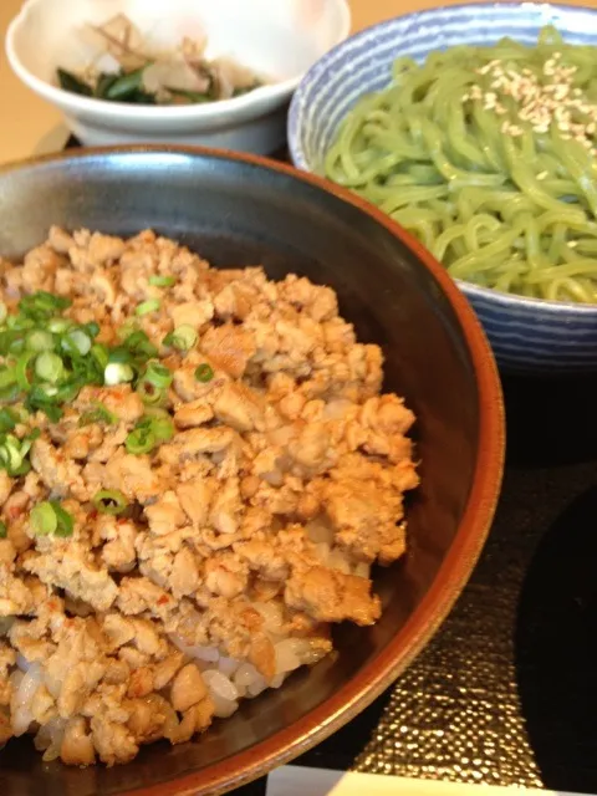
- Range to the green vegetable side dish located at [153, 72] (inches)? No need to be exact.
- 16 inches.
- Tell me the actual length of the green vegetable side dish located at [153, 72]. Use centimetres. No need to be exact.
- 7 centimetres.
